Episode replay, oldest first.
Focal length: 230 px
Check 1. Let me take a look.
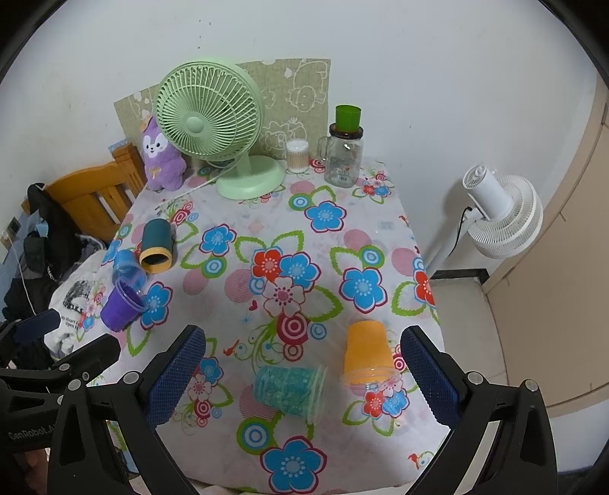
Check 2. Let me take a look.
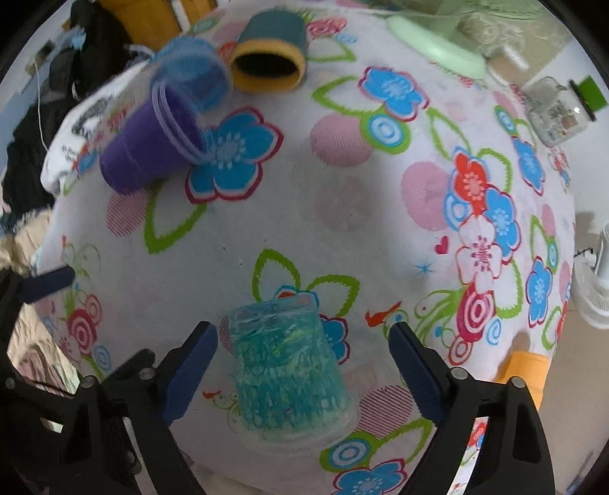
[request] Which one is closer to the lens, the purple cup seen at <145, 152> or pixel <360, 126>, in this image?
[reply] The purple cup seen at <145, 152>.
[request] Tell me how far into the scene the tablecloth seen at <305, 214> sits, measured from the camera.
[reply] 16.9 cm.
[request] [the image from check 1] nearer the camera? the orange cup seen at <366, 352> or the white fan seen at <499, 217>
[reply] The orange cup.
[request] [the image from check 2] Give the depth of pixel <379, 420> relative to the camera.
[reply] 15.9 cm.
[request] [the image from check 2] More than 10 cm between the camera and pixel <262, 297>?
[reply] Yes.
